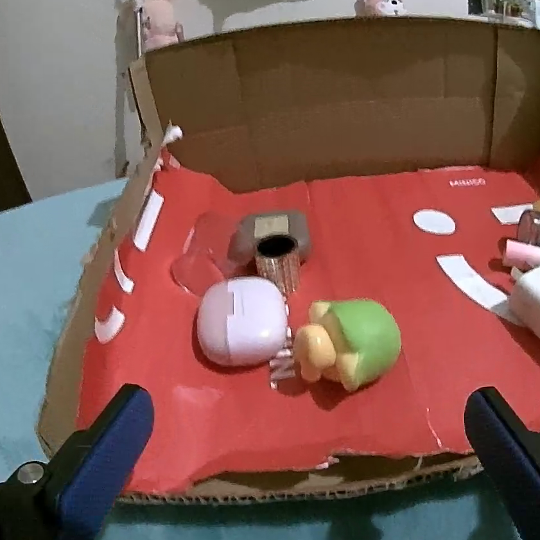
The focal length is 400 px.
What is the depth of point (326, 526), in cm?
13.7
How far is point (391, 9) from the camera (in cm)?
102.6
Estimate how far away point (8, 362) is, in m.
0.210
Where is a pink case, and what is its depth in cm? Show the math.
Location: (240, 322)
Opposite edges: (196, 321), (287, 321)
Size in the image = 287 - 196 = 91 px
Physical size ~ 4.6 cm
Distance from the camera = focal length * physical size / size in the image = 400 * 4.6 / 91 = 20.2 cm
